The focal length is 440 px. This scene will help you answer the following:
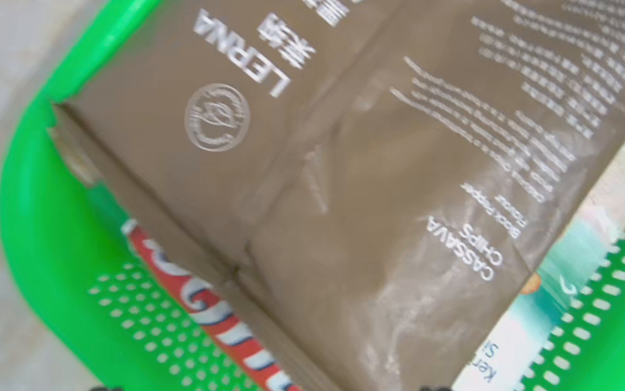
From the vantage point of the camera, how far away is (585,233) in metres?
0.190

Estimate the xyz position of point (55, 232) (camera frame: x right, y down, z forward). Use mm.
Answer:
(-121, 16, 197)

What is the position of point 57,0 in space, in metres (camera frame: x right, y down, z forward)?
(-0.177, -0.125, 0.275)

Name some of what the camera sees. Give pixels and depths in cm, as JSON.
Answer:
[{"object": "olive-brown bag", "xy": [397, 86], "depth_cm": 17.4}]

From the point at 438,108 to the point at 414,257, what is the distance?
0.173 feet

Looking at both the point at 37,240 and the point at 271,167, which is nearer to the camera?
the point at 271,167

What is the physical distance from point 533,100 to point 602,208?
51mm

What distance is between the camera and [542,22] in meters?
0.184

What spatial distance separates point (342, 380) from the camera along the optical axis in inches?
6.33

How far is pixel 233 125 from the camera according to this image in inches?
6.48

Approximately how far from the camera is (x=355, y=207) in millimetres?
166

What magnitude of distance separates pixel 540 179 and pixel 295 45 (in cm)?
10.0

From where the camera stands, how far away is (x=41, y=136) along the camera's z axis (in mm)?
187

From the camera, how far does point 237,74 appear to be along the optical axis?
0.166 metres

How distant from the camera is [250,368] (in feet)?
0.567

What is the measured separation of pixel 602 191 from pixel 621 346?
0.057 m

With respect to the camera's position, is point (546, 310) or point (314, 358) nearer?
point (314, 358)
